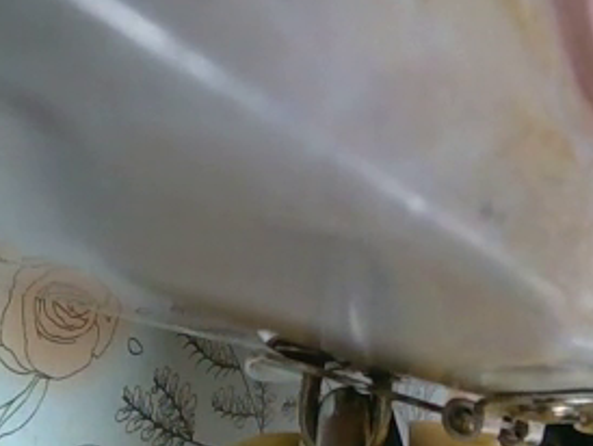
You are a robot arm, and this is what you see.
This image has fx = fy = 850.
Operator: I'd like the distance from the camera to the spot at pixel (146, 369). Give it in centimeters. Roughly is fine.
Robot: 16 centimeters or so.
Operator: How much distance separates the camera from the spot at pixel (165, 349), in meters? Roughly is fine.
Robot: 0.17 meters.
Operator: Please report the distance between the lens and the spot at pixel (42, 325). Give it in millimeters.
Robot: That's 138 millimeters.
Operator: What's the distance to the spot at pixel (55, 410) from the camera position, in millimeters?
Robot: 142 millimeters or so.
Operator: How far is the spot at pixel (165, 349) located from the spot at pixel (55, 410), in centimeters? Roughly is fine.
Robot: About 3 centimeters, straight-line.
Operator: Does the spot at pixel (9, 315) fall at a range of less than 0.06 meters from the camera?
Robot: No
